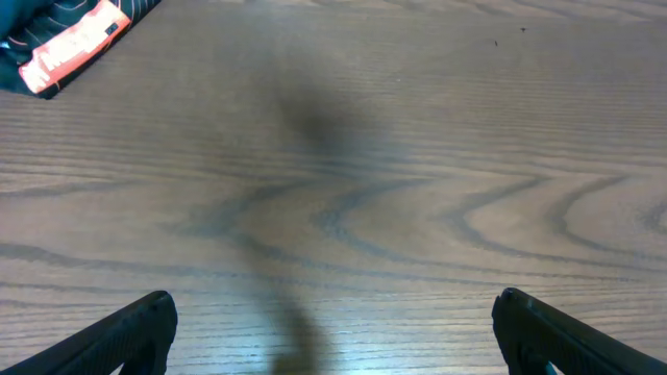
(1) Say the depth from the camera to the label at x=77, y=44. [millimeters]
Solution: Measured from the camera, the label at x=77, y=44 is 282 millimeters away.
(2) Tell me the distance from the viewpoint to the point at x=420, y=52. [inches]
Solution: The point at x=420, y=52 lies at roughly 13.3 inches from the camera.
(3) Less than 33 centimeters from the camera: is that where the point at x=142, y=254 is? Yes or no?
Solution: yes
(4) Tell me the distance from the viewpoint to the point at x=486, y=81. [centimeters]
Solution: The point at x=486, y=81 lies at roughly 33.7 centimeters from the camera.
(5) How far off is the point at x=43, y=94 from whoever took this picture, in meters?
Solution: Along the camera's viewing axis, the point at x=43, y=94 is 0.279 meters out.
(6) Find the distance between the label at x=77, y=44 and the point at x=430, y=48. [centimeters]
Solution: Straight-line distance, the label at x=77, y=44 to the point at x=430, y=48: 32.0 centimeters.
